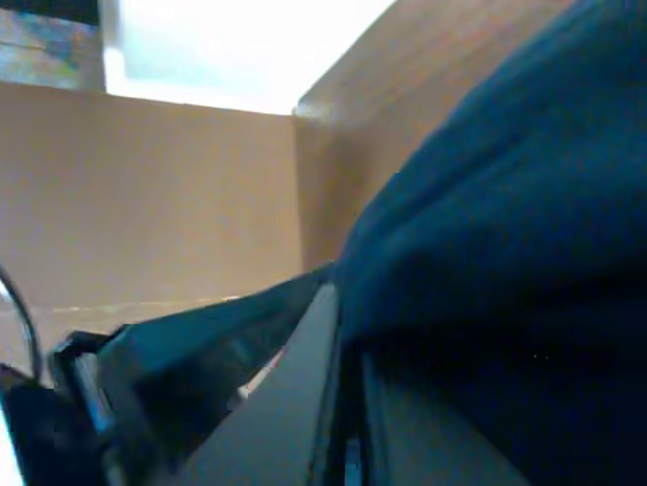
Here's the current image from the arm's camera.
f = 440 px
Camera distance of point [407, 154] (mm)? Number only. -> 627
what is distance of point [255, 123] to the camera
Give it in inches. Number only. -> 39.9
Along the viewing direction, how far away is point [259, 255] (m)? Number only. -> 0.995
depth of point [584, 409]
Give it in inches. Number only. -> 3.4
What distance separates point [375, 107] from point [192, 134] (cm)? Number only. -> 44.2
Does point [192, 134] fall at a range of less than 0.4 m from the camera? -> No.
